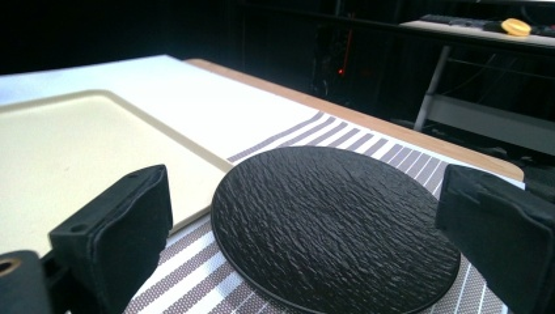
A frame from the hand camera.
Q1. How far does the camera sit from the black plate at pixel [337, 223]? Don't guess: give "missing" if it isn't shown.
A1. About 0.256m from the camera.

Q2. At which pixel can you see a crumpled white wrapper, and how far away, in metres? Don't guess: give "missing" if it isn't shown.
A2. missing

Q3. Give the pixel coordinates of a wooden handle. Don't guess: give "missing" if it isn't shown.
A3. missing

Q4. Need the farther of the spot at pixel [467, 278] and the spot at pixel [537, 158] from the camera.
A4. Probably the spot at pixel [537, 158].

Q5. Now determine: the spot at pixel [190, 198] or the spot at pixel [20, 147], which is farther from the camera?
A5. I think the spot at pixel [20, 147].

